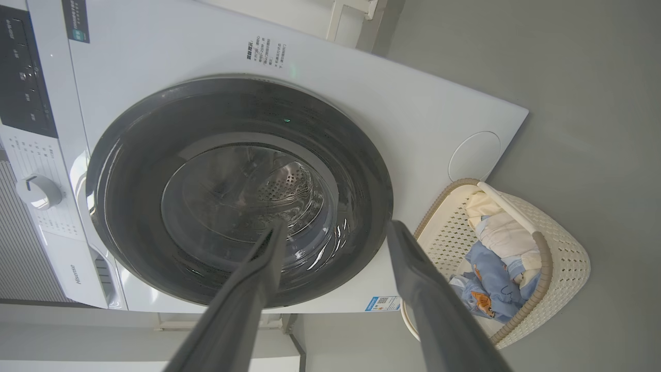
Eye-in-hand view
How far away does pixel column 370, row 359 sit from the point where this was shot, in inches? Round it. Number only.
36
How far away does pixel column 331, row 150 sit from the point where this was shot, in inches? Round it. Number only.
15
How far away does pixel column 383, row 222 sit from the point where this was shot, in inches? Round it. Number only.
18
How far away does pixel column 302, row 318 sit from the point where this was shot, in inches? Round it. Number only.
72
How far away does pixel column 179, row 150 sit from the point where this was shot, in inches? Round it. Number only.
14
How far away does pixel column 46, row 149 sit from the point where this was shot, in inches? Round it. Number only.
14
